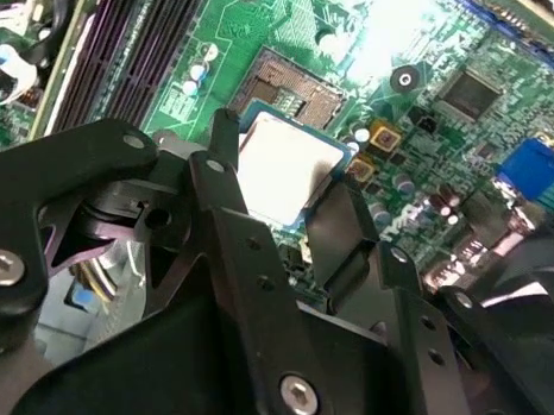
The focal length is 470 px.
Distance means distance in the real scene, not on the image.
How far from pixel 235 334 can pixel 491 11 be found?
0.477ft

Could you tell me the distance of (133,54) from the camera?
178mm

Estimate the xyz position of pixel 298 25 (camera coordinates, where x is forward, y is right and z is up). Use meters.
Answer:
(0.183, 0.008, 0.071)

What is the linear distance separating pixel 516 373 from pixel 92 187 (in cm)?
9.7

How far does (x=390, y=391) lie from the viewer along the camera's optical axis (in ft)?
0.271

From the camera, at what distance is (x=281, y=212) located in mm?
160

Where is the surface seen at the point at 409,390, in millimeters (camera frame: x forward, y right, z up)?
(78, 21, -30)

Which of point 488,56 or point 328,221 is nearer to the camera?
point 328,221

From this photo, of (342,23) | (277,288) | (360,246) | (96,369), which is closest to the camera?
(96,369)

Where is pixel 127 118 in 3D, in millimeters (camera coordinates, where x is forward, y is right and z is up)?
(195, -63, 38)

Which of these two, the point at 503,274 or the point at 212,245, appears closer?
the point at 212,245

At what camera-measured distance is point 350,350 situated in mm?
87

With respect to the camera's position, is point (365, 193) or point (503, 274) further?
point (365, 193)

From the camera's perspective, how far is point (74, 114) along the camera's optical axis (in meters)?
0.190

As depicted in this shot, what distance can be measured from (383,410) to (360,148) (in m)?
0.150

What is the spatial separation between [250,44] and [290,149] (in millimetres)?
62

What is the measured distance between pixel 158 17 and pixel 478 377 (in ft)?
0.510

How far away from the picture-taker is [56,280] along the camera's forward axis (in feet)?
0.861

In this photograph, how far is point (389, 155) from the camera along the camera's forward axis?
21.9 cm

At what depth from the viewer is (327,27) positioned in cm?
18.4

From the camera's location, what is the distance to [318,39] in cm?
18.6

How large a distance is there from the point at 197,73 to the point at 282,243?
0.323 ft

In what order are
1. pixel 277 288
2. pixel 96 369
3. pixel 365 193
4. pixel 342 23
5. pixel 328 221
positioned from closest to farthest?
pixel 96 369, pixel 277 288, pixel 328 221, pixel 342 23, pixel 365 193
